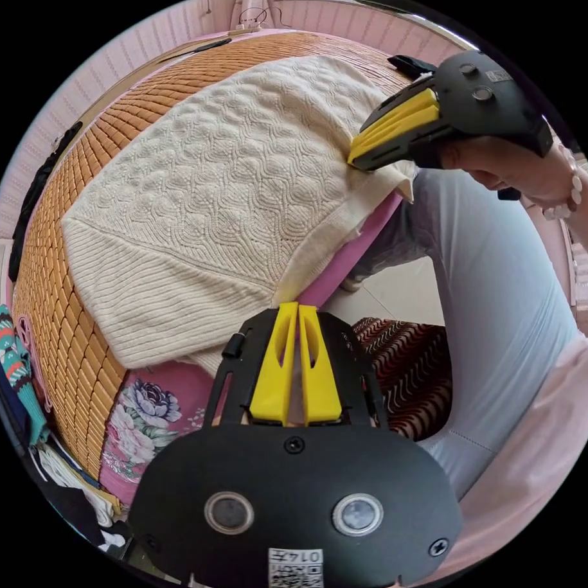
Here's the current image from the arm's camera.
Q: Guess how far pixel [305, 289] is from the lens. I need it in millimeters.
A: I'd estimate 171 millimeters.
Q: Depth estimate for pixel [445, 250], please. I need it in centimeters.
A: 18.8 centimeters, roughly.
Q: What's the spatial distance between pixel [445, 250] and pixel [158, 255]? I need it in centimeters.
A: 33.3 centimeters or so.
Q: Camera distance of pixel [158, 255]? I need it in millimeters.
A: I'd estimate 137 millimeters.
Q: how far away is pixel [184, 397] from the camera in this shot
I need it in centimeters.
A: I'd say 15.4 centimeters.
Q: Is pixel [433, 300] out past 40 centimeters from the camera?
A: yes
